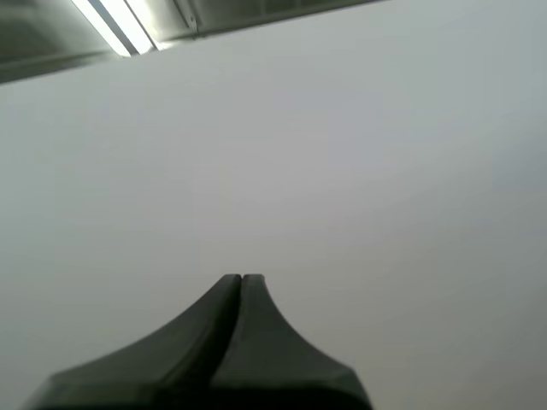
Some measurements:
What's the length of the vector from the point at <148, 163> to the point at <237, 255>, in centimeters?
19.2 cm
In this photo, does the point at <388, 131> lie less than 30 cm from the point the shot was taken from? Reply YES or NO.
NO
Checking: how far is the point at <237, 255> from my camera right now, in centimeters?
45.4 cm
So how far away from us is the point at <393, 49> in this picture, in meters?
0.498 m
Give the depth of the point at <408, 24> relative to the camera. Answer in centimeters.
50.6 cm
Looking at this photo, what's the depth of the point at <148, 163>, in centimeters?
48.9 cm
